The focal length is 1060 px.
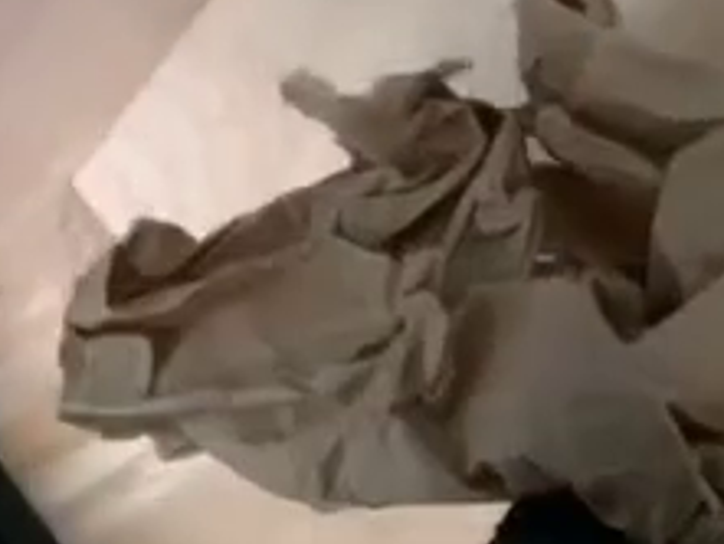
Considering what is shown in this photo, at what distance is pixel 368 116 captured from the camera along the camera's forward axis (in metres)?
0.099

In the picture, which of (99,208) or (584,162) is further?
(99,208)

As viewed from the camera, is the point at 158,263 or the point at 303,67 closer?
the point at 158,263

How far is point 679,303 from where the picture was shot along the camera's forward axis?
81mm

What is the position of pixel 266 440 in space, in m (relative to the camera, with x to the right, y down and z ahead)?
(-0.008, 0.015, 0.095)

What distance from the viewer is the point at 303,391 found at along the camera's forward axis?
9.2 centimetres

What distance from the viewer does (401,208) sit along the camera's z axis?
0.301 ft

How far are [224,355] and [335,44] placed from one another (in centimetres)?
5.0

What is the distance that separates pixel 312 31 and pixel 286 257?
4.6 centimetres

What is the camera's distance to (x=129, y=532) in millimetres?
187

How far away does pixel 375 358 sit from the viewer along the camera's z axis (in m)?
0.089

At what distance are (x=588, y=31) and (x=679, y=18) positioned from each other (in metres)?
0.022

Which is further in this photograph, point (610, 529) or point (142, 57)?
point (142, 57)

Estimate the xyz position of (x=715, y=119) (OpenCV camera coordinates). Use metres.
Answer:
(0.029, -0.012, 0.083)

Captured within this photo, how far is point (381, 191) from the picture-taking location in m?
0.094

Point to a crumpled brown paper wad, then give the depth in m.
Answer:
(493, 332), 0.084 m

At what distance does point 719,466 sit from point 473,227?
1.09 inches

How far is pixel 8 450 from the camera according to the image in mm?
199
